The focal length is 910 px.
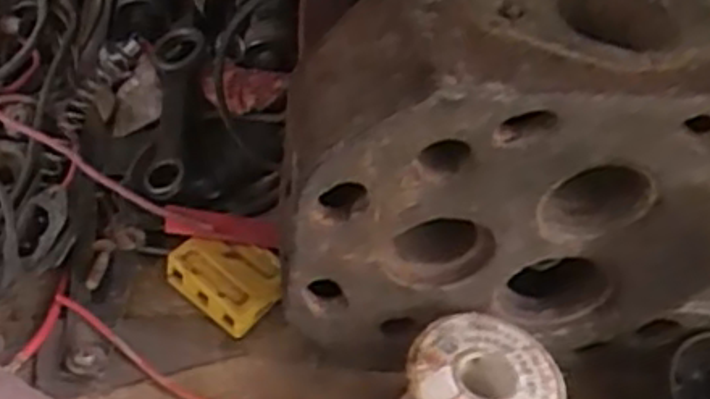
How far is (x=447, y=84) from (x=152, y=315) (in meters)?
0.194

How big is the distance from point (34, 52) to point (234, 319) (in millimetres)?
187

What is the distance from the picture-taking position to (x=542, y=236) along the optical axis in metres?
0.338

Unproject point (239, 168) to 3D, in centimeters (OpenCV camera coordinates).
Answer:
(-5.4, -1.4, 41.9)

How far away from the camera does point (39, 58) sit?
1.534 ft

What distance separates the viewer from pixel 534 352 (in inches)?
13.89

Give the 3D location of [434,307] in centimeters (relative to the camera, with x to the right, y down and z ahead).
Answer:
(3.0, 4.2, 36.5)

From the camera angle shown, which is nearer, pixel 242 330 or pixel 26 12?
pixel 242 330

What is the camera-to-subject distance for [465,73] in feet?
0.953

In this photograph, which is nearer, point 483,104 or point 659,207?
point 483,104

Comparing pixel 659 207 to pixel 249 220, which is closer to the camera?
pixel 659 207

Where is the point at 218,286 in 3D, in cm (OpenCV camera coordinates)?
(-6.0, 3.8, 39.6)

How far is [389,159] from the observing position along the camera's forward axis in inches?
11.82

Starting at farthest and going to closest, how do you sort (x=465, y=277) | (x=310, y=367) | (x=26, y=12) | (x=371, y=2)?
(x=26, y=12) > (x=310, y=367) > (x=465, y=277) > (x=371, y=2)

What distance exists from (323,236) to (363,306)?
0.046 m

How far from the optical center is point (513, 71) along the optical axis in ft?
0.961

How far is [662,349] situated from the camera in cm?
39.9

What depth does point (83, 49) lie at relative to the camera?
462mm

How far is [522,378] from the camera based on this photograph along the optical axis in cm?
34.3

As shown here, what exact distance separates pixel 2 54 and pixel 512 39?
0.933ft

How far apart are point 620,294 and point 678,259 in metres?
0.027

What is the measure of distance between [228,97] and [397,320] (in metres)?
0.143

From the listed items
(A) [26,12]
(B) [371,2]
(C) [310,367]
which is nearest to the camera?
(B) [371,2]
